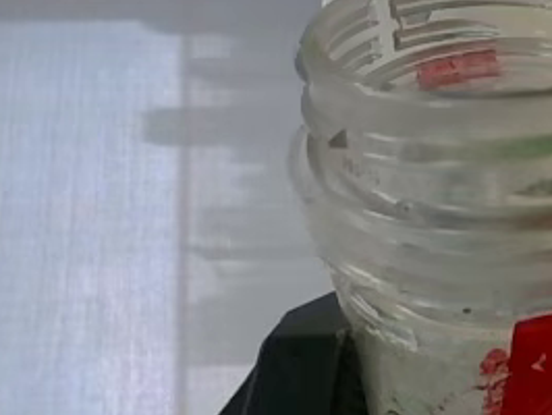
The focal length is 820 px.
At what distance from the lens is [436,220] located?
0.209 ft

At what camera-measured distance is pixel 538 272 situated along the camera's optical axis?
0.205ft

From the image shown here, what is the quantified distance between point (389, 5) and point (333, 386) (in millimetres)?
37

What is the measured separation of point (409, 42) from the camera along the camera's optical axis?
0.265 feet

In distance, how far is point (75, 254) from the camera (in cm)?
87.5

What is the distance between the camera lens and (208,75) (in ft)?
3.10

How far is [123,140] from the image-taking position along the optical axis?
36.12 inches

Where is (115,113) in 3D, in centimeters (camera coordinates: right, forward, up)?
(-16.7, 92.6, 10.1)

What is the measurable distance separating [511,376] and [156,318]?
80.4cm

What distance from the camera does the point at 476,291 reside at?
6.4cm

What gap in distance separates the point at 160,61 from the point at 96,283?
0.26 m

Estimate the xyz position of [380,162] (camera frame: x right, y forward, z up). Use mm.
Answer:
(8, 65, 4)

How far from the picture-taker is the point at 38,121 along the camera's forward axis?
919 millimetres

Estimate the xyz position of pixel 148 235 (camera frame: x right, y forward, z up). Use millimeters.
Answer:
(-128, 886, -28)

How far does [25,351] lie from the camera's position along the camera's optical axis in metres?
0.83

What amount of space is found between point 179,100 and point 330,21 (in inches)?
34.20
